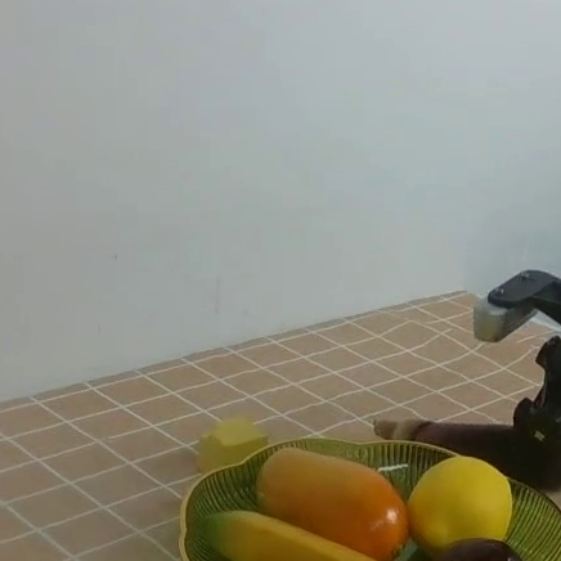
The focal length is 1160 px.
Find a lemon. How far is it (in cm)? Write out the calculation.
Position in the image: (462, 490)
Edges: (408, 513), (511, 491)
Size in the image = √((511 - 408)² + (513 - 491)²) = 105 px
True size ≈ 6.6 cm
Depth = focal length · true size / size in the image = 1160 · 6.6 / 105 = 72.9 cm
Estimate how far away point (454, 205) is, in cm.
120.4
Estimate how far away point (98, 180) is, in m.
0.878
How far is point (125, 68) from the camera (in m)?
0.852
